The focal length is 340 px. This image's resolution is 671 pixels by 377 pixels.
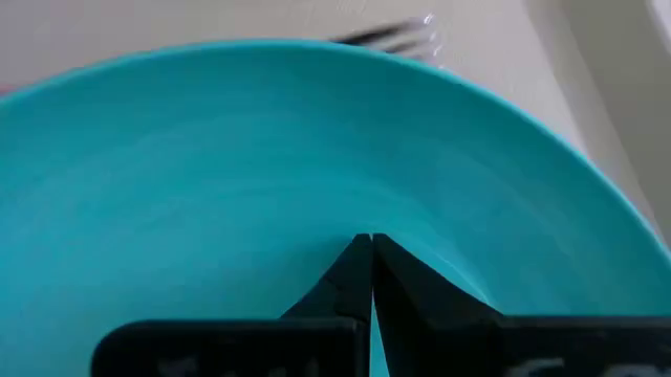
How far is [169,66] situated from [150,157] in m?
0.025

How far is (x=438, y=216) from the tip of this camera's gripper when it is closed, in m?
0.023

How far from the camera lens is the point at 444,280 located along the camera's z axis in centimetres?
7.3

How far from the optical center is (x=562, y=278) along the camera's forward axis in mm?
114

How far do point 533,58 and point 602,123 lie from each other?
0.116ft

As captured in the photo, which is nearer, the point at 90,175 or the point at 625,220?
the point at 90,175

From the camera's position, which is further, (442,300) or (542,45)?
(542,45)

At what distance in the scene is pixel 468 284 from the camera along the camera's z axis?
11.4 centimetres

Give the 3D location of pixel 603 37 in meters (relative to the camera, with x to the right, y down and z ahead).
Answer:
(0.097, -0.057, 0.127)

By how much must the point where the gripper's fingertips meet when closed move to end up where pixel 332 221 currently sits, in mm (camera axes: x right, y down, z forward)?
(-14, -8, -3)

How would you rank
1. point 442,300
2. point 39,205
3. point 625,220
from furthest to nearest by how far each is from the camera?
point 625,220
point 39,205
point 442,300

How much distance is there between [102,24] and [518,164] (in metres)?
0.133

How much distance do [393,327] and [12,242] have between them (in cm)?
9.5

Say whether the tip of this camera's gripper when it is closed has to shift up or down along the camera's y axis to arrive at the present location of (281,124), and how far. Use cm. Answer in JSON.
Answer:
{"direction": "up", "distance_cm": 3.7}

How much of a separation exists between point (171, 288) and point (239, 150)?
0.143 ft

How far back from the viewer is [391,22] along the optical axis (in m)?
0.115

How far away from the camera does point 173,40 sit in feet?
0.331

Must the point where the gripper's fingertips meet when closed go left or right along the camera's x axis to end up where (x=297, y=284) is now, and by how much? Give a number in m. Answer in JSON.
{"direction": "left", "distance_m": 0.025}

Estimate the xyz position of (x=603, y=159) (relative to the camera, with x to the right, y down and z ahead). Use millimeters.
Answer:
(95, -11, 124)

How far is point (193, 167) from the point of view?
9.6 centimetres

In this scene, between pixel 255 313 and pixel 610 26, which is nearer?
pixel 255 313

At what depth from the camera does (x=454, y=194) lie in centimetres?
11.1

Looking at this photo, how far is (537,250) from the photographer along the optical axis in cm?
11.4

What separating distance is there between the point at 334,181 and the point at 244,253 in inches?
1.36

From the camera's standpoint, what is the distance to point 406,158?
0.107m

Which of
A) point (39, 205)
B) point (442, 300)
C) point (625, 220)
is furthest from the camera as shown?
point (625, 220)

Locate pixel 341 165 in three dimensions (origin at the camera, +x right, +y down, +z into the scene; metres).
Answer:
(-0.001, -0.007, 0.105)
